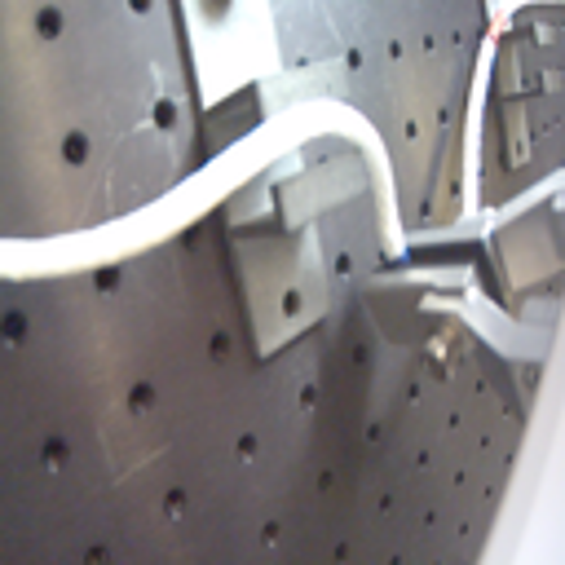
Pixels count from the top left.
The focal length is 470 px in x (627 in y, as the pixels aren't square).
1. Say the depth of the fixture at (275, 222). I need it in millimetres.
approximately 103 mm
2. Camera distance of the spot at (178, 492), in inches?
approximately 4.7 in
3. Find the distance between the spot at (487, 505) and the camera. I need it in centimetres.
approximately 21.8 cm
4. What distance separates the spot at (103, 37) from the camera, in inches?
approximately 3.9 in
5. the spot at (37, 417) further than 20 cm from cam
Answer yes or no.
no
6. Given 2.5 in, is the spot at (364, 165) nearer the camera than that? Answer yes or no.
no
